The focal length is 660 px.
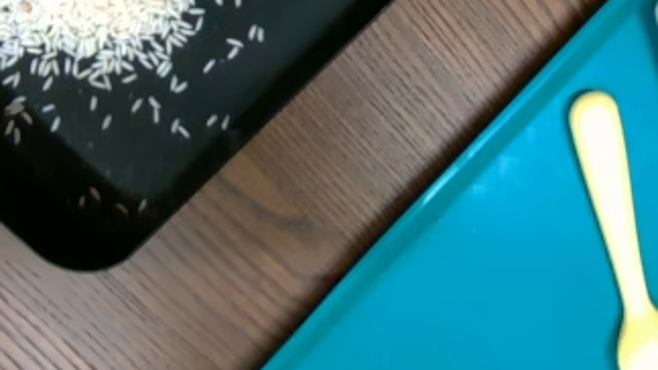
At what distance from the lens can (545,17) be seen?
0.287 m

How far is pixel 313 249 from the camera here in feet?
0.984

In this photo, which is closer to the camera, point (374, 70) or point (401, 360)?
point (374, 70)

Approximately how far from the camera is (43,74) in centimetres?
27.7

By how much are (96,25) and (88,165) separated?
2.29 inches

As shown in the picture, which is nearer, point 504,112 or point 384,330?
point 504,112

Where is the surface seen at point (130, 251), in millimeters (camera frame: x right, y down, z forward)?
(-82, 28, 279)

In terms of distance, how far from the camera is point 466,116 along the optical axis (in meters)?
0.293

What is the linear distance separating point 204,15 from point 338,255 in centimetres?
11.8

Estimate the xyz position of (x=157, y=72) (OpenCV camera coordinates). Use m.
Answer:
(-0.071, -0.047, 0.280)

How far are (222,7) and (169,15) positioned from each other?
2.2 cm

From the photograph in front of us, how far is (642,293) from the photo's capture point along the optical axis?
0.303m

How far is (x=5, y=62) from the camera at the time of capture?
276 mm

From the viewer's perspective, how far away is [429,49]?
28.7 centimetres

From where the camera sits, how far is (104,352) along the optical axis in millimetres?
303

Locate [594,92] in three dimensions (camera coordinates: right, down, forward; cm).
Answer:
(11.8, -4.1, 28.8)

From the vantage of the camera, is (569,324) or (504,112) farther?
(569,324)

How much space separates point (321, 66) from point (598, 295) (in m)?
0.169

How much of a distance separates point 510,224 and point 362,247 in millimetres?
69

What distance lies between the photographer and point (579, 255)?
0.997 ft

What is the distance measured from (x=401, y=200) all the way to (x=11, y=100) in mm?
170
